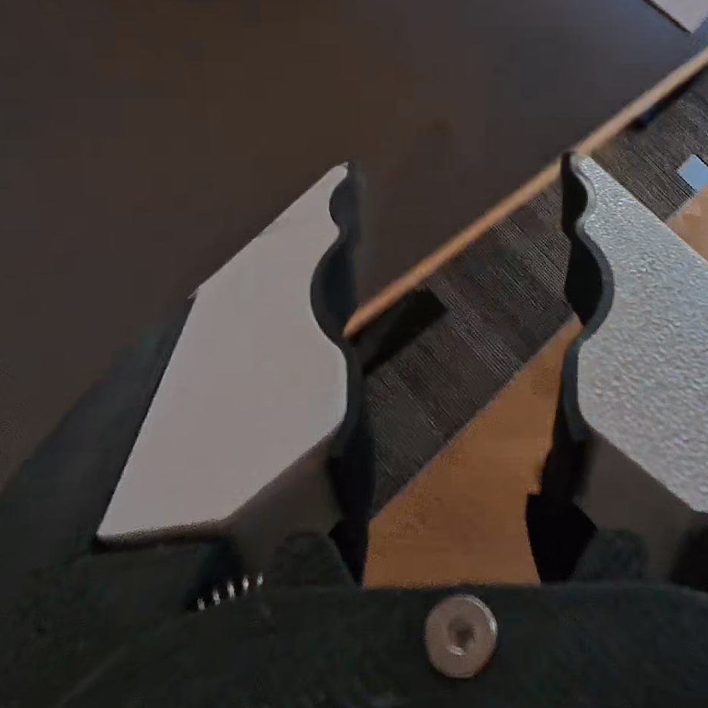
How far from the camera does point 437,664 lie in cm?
5.7

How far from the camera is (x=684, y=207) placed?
5.065ft

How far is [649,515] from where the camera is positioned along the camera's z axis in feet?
0.217

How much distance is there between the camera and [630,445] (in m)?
0.069

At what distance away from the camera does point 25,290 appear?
0.220 metres

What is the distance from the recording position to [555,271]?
1.436 m

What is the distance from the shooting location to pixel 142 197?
0.232 metres

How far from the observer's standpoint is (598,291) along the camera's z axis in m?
0.091
